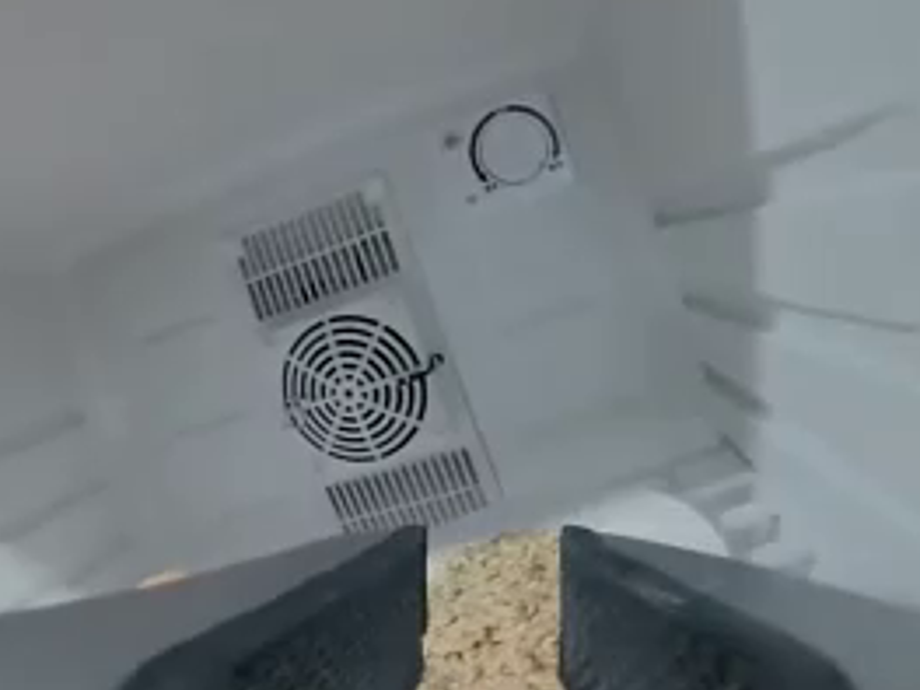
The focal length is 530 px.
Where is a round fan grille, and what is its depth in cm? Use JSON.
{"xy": [355, 383], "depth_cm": 27.8}
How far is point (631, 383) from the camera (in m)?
0.269
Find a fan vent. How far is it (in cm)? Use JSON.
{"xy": [327, 253], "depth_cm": 27.6}
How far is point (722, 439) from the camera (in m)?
0.241
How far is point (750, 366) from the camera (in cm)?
18.3
